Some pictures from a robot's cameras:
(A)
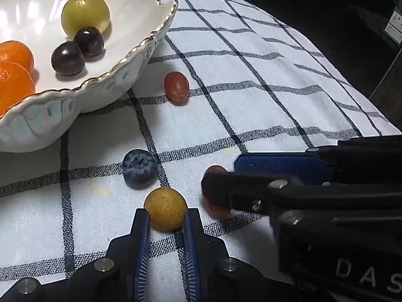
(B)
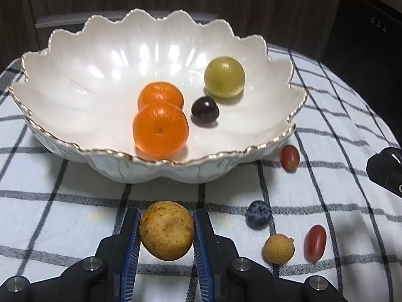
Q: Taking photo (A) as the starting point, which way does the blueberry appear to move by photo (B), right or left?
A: right
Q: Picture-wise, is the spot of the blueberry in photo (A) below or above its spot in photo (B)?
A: above
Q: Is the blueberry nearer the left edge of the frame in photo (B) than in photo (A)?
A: no
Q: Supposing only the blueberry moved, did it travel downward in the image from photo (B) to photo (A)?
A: no
